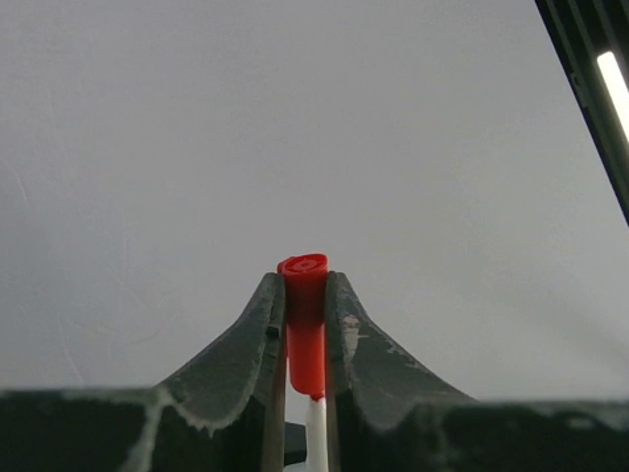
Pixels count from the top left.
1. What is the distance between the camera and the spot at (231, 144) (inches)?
Approximately 30.5 inches.
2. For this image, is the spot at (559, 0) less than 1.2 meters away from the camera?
No.
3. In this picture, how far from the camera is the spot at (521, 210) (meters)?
Approximately 0.817 meters.
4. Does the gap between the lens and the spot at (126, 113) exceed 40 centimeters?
Yes.
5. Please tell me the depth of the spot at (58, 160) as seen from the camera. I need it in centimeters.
Approximately 75.3 centimeters.
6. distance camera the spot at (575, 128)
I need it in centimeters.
Approximately 82.3 centimeters.
